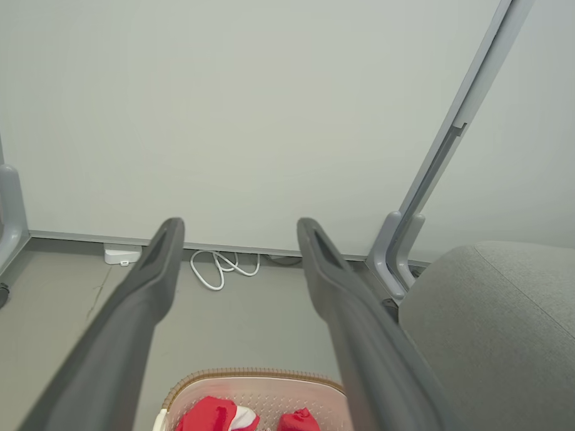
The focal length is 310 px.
what's the real distance the surface at (8, 66) to the surface at (268, 395)
[cm] Answer in a sentence.
Answer:
From the surface at (8, 66) to the surface at (268, 395) it is 72.4 centimeters.
Of the surface at (59, 276) and the surface at (233, 49), which sits deeper in the scene? Answer in a sentence.
Answer:
Between the surface at (59, 276) and the surface at (233, 49), the greater distance from the camera belongs to the surface at (59, 276).
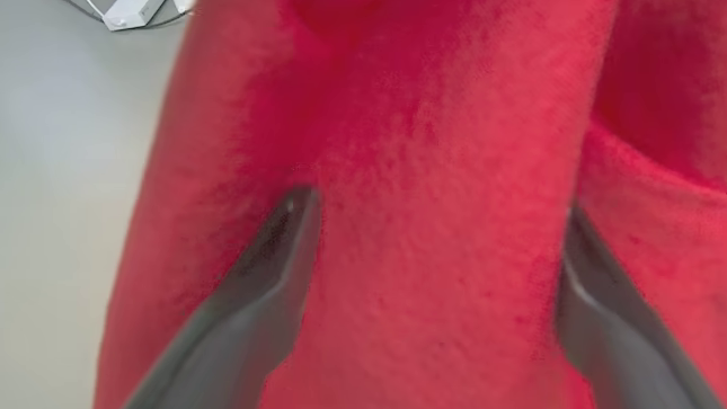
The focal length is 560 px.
what's the real distance the surface at (7, 122) to the surface at (132, 77)
[cm] Answer in a sentence.
Answer:
From the surface at (7, 122) to the surface at (132, 77) it is 23.0 centimeters.
Of the surface at (9, 289) and the surface at (132, 77), which sits deeper in the scene? Answer in a sentence.
Answer:
Between the surface at (9, 289) and the surface at (132, 77), the greater distance from the camera belongs to the surface at (132, 77).
